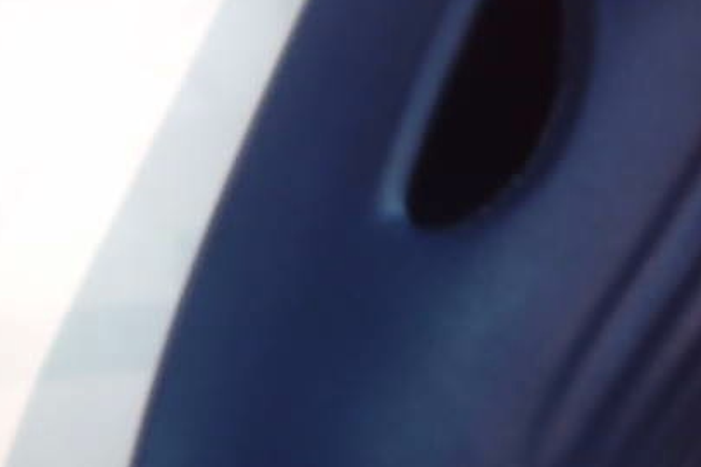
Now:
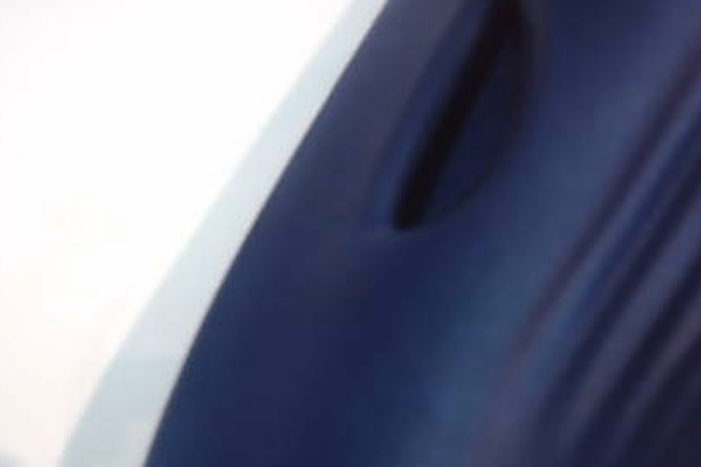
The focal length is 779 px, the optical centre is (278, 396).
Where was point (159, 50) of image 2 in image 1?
out of view
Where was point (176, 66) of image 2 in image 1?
out of view
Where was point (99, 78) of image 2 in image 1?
out of view
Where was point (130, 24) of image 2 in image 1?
out of view
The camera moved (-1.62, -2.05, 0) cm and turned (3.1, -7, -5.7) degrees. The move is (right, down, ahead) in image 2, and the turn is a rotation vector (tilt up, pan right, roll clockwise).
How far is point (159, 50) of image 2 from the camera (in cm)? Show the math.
Same point in image 1: out of view, so can't triangulate
Estimated depth ≈ 18.1 cm
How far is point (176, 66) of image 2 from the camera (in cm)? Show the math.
Same point in image 1: out of view, so can't triangulate
Estimated depth ≈ 18.1 cm
